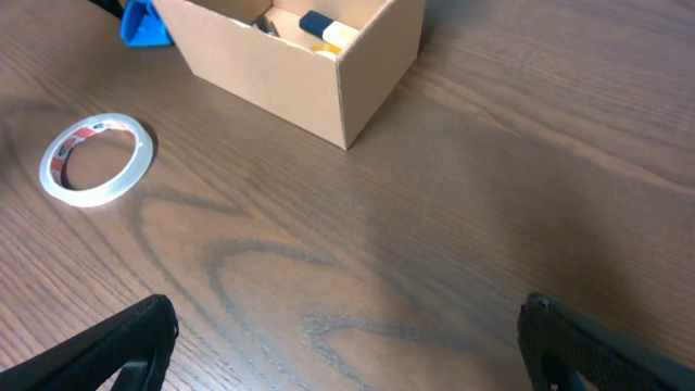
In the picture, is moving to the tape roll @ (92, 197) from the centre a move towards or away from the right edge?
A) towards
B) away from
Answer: B
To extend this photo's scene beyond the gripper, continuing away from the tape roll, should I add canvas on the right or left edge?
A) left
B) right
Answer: B
